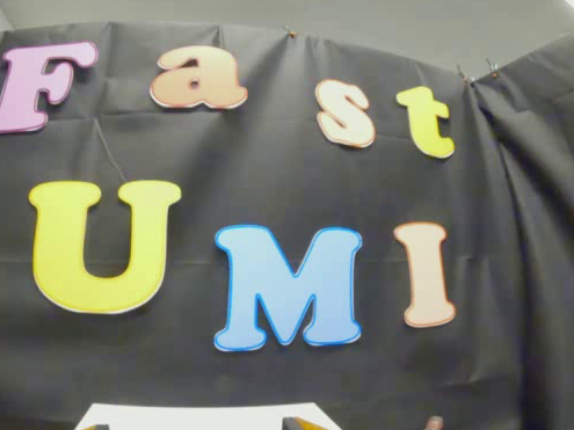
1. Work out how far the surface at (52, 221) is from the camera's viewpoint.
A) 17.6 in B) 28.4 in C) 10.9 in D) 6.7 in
B
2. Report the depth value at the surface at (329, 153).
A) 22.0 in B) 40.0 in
B
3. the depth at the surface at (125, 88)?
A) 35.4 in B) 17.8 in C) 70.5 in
A
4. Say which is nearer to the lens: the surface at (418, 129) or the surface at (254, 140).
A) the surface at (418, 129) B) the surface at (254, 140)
B
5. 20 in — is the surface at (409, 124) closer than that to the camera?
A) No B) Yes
A
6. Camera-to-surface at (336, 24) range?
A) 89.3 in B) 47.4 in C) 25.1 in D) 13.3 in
A
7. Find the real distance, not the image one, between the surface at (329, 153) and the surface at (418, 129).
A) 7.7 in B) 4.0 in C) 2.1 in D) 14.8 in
D
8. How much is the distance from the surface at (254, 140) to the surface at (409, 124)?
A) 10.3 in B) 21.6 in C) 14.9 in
B
